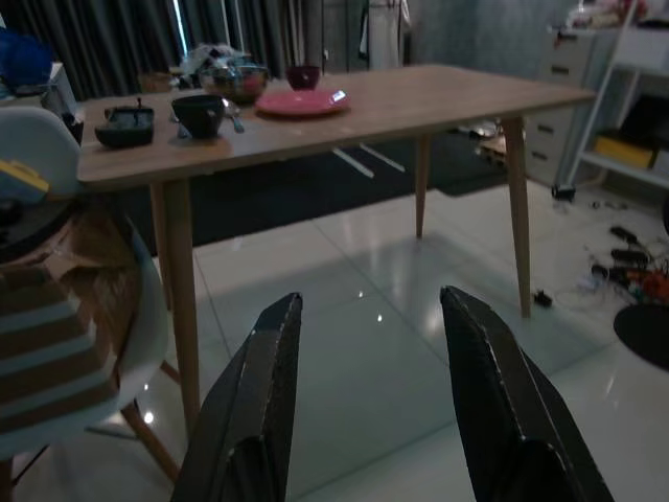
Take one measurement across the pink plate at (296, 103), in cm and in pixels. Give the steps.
Real size ~ 20.1 cm
Opposite edges: (256, 106), (349, 100)
Apparent size = sqrt((349 - 256)**2 + (106 - 100)**2) = 93 px
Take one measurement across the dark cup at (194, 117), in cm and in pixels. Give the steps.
Real size ~ 8.0 cm
Opposite edges: (177, 117), (223, 117)
Apparent size = 223 - 177 = 46 px
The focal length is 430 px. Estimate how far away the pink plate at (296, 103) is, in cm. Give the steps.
Depth = focal length * real size / apparent size = 430 * 20.1 / 93 = 92.9 cm
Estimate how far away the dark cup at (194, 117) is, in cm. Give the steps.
Depth = focal length * real size / apparent size = 430 * 8.0 / 46 = 74.8 cm
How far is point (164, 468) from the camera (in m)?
0.829
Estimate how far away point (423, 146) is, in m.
1.551
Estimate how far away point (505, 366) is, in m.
0.077
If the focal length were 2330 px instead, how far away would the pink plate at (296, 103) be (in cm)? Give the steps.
Depth = focal length * real size / apparent size = 2330 * 20.1 / 93 = 503.6 cm
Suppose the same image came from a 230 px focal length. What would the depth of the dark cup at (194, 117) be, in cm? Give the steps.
Depth = focal length * real size / apparent size = 230 * 8.0 / 46 = 40.0 cm
